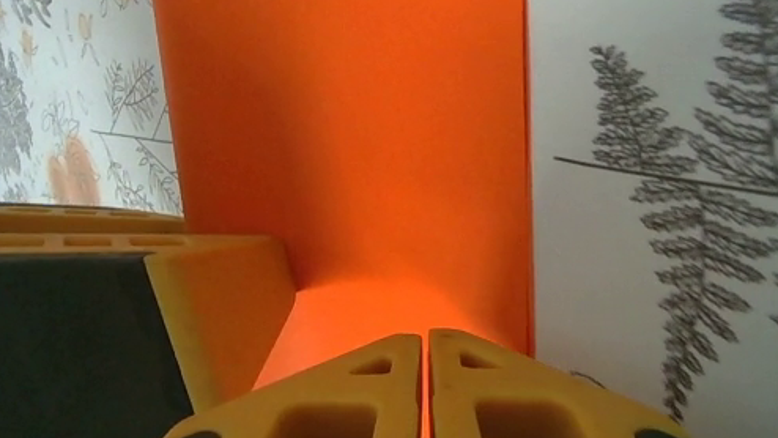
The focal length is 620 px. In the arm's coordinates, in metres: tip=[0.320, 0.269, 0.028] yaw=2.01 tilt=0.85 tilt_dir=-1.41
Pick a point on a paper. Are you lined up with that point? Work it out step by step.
Paper: pixel (326, 43)
Going straight down, the gripper lands at: (482, 330)
Gap right in the image ≈ -0.036 m
Gap up in the image ≈ 0.045 m
Image right, in the arm's axes = (cos(yaw), sin(yaw)) = (cos(2.01), sin(2.01)) = (-0.425, 0.905)
Image up, in the arm's axes = (-sin(yaw), cos(yaw)) = (-0.905, -0.425)
Move = gap right × image right + gap up × image up = -0.036 × (-0.425, 0.905) + 0.045 × (-0.905, -0.425) = (-0.025, -0.052) m
Target = tip + move = (0.320, 0.269) + (-0.025, -0.052) = (0.295, 0.217) m
Distance to move = √((-0.025)² + (-0.052)²) = 0.058 m
Lined up (within 0.02 m)? 0.058 ≥ 0.02, so no
